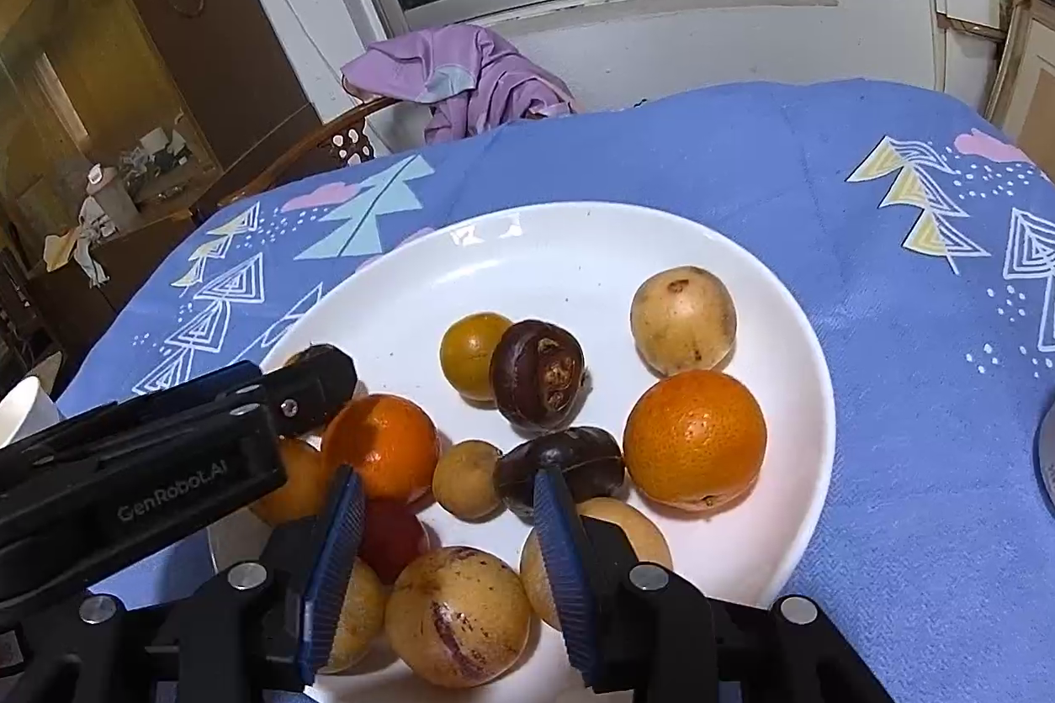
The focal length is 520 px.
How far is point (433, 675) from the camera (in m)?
0.125
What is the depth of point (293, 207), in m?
0.485
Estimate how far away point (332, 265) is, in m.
0.379
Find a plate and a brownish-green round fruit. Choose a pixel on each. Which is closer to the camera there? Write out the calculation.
Plate: pixel (571, 266), depth ≈ 26.9 cm
Brownish-green round fruit: pixel (469, 341), depth ≈ 21.2 cm
Compare the depths: 21.2 < 26.9
Answer: brownish-green round fruit
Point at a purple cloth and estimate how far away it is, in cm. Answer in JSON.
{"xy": [478, 83], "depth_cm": 86.7}
